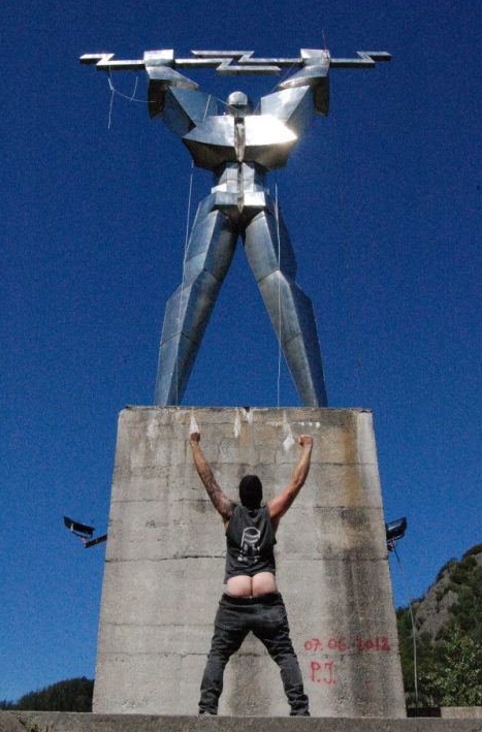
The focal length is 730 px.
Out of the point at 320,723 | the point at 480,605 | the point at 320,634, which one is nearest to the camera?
the point at 320,723

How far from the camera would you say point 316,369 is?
9065 millimetres

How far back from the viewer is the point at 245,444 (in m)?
6.93

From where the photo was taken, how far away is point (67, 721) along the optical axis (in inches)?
140

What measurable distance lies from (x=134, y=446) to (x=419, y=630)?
62.8m

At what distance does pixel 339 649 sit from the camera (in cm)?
606

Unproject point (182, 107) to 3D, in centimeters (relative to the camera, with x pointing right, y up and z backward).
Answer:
(-85, 372, -1057)

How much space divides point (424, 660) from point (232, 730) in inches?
1818

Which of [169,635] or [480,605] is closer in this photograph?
[169,635]

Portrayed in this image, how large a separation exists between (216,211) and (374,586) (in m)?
5.75

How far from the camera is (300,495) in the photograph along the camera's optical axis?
6738 mm

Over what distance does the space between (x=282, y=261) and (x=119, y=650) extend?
18.1 feet

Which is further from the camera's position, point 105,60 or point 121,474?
point 105,60

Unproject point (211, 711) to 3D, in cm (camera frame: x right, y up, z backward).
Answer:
(-16, -181, -379)

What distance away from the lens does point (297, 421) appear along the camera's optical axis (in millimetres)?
7050

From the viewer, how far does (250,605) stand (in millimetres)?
3980

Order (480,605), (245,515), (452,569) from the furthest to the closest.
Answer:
(452,569), (480,605), (245,515)

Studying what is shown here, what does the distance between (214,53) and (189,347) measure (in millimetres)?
5100

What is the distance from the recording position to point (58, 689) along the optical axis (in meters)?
24.3

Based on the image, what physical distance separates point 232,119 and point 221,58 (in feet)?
4.51

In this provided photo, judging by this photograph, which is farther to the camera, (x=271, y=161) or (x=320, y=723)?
(x=271, y=161)

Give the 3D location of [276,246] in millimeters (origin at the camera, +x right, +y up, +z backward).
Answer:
(474, 1616, -9867)

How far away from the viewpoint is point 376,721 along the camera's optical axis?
11.4 ft
